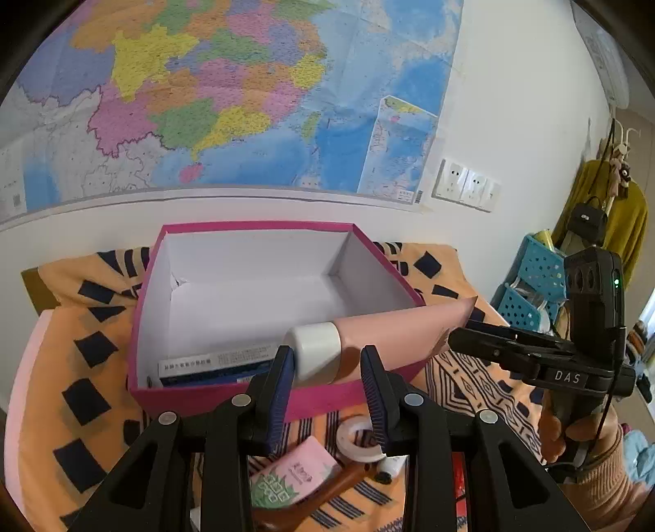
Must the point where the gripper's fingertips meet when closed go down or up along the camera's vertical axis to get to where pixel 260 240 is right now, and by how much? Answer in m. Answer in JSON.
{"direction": "up", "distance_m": 0.104}

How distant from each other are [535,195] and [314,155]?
2.555ft

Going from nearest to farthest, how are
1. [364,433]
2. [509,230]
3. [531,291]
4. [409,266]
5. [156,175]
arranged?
[364,433], [156,175], [409,266], [509,230], [531,291]

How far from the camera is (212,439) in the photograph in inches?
2.26

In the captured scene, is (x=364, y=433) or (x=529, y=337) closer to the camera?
(x=529, y=337)

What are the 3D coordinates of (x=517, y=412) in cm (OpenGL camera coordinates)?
(29.3, -19.3, -27.5)

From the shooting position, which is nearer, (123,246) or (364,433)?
(364,433)

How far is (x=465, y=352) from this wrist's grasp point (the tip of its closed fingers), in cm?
10.3

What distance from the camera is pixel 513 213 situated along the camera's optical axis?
608 millimetres

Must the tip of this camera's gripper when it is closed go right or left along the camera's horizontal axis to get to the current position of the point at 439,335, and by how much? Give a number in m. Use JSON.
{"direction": "right", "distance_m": 0.079}

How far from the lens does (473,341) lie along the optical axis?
153mm

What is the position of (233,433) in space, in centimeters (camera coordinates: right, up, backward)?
(-2.8, -4.3, -6.1)

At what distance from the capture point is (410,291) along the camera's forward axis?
291mm

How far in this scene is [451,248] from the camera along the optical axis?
56.1 cm

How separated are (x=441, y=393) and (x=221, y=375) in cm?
27.5

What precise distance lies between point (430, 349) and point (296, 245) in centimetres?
27.0

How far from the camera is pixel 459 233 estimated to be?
57.1 cm

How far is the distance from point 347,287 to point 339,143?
23.8cm

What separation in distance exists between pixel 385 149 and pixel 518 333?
1.144 feet

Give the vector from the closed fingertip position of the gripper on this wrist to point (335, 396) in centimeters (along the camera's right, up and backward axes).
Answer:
(0.6, -6.7, -9.1)

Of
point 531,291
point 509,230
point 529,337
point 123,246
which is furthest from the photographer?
point 531,291

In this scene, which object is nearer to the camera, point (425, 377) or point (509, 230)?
point (425, 377)

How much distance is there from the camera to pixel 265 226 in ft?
1.120

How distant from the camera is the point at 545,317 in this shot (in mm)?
707

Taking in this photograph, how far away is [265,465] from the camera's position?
191 millimetres

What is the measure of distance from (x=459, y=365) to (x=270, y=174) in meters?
0.412

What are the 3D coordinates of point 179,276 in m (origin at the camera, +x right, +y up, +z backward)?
(-0.225, 0.018, -0.334)
